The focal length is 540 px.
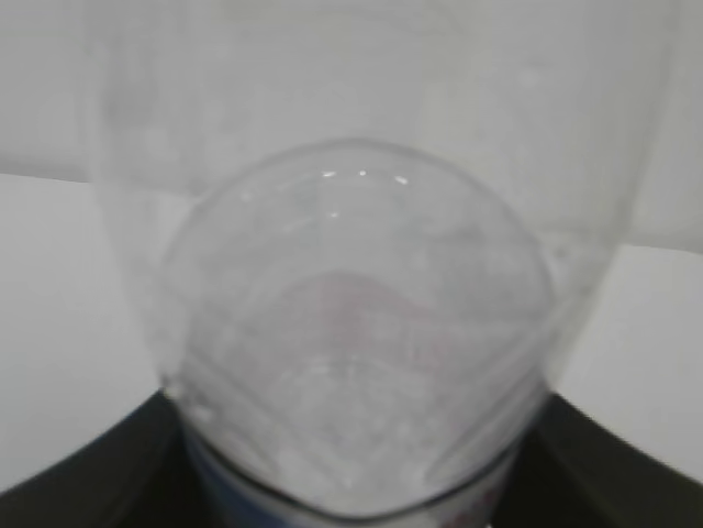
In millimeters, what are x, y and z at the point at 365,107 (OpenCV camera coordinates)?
(7, -91, 358)

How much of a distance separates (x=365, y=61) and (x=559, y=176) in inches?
6.17

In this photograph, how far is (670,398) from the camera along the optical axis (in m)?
0.30

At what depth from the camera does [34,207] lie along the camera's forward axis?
399mm

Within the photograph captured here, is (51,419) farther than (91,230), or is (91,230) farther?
(91,230)

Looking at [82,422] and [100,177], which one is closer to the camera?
[82,422]

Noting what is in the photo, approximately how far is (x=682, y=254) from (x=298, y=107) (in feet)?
0.97

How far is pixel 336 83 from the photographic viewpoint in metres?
0.35

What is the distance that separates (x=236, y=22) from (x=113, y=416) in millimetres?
235

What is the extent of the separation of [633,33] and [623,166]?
91 millimetres

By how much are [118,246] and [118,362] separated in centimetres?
9.8

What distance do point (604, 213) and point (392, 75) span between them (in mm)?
185

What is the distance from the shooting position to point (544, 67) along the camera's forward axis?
0.33 m

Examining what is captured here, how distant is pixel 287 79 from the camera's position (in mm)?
351

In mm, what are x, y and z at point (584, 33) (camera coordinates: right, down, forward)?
(134, -122, 315)

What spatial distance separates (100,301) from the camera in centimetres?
33.4

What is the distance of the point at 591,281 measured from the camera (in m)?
0.37

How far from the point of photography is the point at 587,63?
1.067 ft

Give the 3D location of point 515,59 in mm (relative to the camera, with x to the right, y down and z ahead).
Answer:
(98, -111, 328)

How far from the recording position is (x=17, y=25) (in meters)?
0.35
